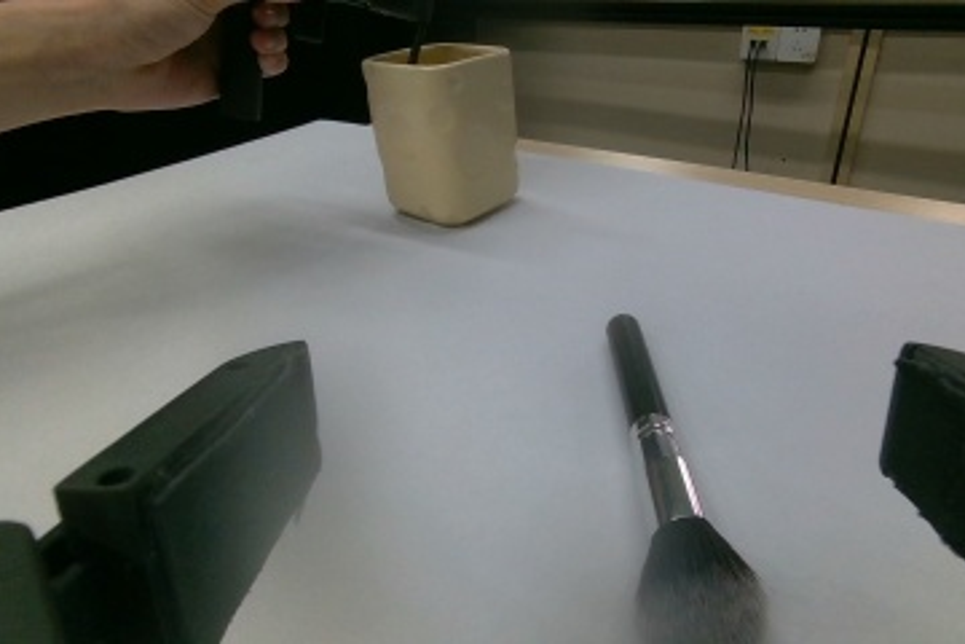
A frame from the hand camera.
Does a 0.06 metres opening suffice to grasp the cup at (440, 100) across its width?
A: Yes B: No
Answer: B: No
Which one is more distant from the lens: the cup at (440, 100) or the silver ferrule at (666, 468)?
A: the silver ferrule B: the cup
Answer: B: the cup
